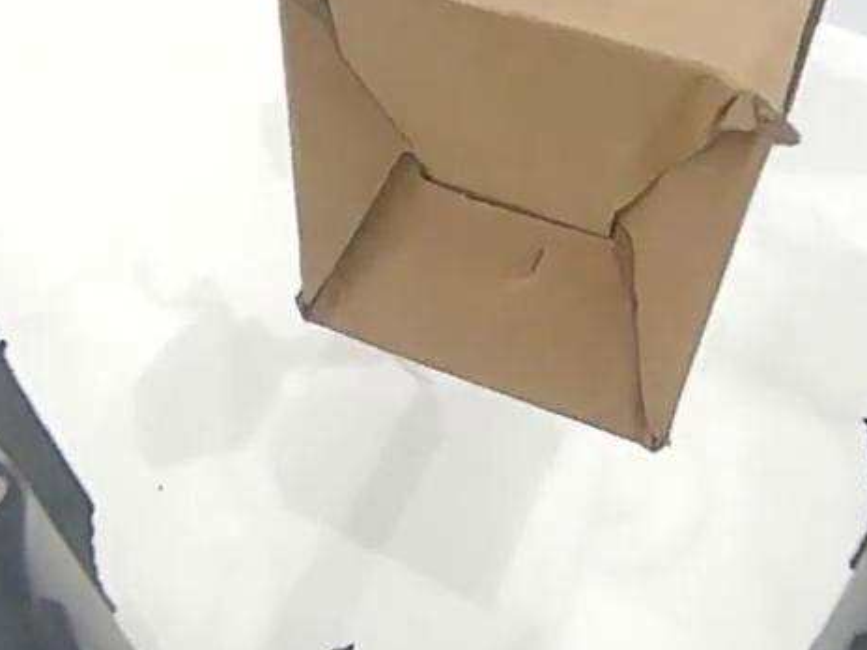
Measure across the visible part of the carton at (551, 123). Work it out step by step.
True size: about 7.4 cm
Edge pixels: (284, 55), (757, 176)
Size in the image = sqrt((757 - 284)^2 + (176 - 55)^2) = 488 px
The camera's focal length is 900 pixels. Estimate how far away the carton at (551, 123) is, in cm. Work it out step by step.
Depth = focal length * true size / size in the image = 900 * 7.4 / 488 = 13.6 cm
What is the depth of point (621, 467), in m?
0.34
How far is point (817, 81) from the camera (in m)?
0.55
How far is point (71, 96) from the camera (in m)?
0.38
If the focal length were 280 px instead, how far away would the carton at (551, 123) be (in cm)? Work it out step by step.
Depth = focal length * true size / size in the image = 280 * 7.4 / 488 = 4.2 cm
